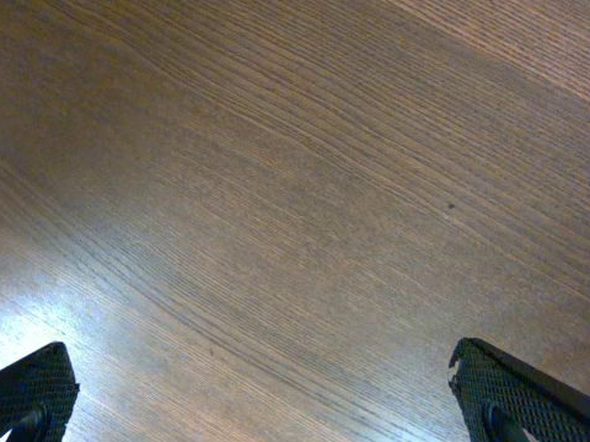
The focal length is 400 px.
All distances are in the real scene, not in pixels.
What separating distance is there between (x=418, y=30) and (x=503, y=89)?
6.5cm

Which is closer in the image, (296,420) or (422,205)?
(422,205)

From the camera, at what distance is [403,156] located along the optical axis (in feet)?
0.89

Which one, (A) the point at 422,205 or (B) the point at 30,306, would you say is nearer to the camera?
(A) the point at 422,205

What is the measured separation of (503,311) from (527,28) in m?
0.18

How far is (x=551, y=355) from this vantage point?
0.28 meters

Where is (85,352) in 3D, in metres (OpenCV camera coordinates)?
(-0.178, 0.112, 0.325)

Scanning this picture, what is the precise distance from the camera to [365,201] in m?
0.28

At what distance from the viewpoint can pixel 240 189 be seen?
28.7 cm

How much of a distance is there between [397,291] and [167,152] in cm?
19.3

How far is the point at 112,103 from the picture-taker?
0.949ft

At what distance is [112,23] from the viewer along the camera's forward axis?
0.919ft

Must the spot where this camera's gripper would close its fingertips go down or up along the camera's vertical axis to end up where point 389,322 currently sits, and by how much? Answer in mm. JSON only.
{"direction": "down", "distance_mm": 38}

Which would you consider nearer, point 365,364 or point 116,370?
point 365,364

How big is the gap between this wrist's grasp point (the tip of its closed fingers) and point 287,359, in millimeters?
220

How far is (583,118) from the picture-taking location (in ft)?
0.83

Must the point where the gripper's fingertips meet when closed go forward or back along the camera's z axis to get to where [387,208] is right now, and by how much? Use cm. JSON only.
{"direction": "forward", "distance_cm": 18.2}

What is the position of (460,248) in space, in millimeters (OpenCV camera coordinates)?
(110, 19, 275)

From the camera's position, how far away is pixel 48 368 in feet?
0.27

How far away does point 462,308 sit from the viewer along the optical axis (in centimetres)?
28.1

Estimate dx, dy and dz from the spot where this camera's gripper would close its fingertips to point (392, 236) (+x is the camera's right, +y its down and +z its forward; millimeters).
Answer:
(74, -23, 184)

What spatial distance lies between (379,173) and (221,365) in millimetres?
189

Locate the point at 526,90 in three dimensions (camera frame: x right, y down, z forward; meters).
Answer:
(0.143, -0.081, 0.255)

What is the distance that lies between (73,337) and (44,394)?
0.29 meters

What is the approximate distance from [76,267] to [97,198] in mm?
61

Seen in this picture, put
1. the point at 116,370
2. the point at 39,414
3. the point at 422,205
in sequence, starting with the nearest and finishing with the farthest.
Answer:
the point at 39,414 → the point at 422,205 → the point at 116,370

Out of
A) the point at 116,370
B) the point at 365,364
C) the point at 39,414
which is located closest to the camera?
the point at 39,414
